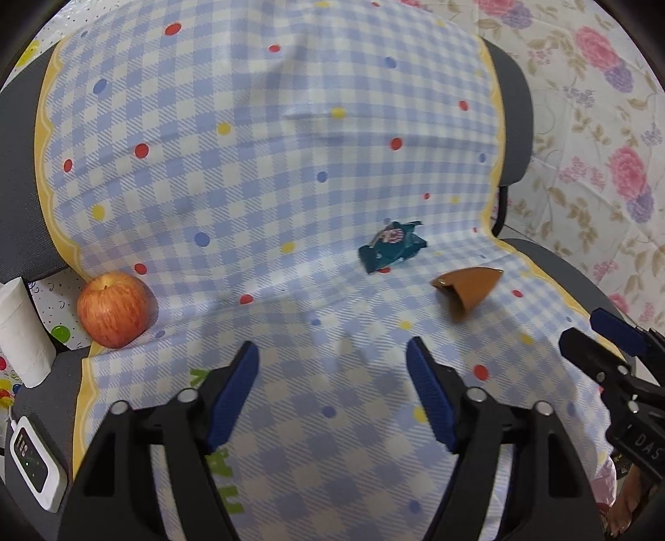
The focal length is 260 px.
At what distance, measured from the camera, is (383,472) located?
0.12m

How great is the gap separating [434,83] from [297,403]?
0.35 m

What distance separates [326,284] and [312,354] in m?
0.10

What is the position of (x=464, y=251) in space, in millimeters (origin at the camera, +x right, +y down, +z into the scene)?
(186, -41, 325)

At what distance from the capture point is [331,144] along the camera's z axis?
22.2 cm

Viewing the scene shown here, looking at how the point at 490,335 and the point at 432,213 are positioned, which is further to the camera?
the point at 432,213

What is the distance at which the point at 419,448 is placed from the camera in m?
0.13

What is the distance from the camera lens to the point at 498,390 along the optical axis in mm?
155

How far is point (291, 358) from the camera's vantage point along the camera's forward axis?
18.3 cm

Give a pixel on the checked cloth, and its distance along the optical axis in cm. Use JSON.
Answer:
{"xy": [249, 166], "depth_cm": 19.2}

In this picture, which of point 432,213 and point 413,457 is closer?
point 413,457

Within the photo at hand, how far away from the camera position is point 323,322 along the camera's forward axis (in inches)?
8.81

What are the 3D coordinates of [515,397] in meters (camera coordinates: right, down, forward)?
(0.146, 0.092, 0.148)

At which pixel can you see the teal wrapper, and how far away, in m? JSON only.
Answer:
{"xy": [390, 246], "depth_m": 0.270}

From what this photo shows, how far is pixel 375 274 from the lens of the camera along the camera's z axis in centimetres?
26.5

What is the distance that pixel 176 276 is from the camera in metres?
0.23

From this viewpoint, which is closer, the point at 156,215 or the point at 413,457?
the point at 413,457

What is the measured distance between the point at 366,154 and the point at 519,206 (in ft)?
1.48

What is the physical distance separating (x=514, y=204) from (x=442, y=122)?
36.3cm

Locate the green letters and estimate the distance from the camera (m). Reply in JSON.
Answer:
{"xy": [226, 470], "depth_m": 0.114}
